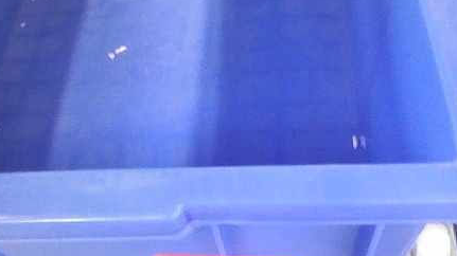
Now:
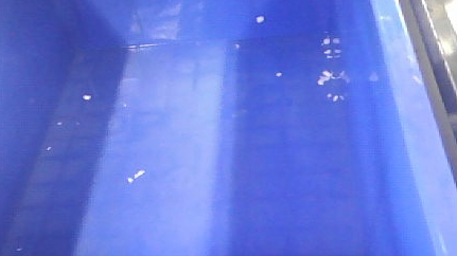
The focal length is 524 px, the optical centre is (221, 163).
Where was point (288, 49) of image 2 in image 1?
out of view
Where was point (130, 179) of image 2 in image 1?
[112, 55]
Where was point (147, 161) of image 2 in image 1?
[130, 36]
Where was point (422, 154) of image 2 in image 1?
out of view
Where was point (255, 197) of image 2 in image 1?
[244, 72]
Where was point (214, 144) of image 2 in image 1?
[201, 18]
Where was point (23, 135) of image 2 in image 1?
out of view
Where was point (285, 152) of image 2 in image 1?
[278, 26]
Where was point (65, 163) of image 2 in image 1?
[41, 40]
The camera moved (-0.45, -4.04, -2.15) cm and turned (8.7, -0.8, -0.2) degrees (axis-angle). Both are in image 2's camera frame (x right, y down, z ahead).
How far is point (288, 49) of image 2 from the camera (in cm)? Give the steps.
Match in image 1: out of view, so can't triangulate
Depth by eye ≈ 61.5 cm
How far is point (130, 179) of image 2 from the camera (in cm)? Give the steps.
Match in image 1: (112, 55)
Lens distortion: small
With the camera's turn undone = (112, 55) rotated by (-8.7, 0.8, 0.2) degrees = (122, 136)
Disparity in y = 136 − 179 = -43 px
Pixels from centre = 136 − 163 = -27 px
Depth = (focal length × move down − pixels from centre × move ahead) ÷ disparity = (524 × (-4.04) − (-27) × (-2.15)) ÷ (-43) = (-2116.96 − 58.05) ÷ (-43) = -2175.01 ÷ (-43) = 50.6 cm
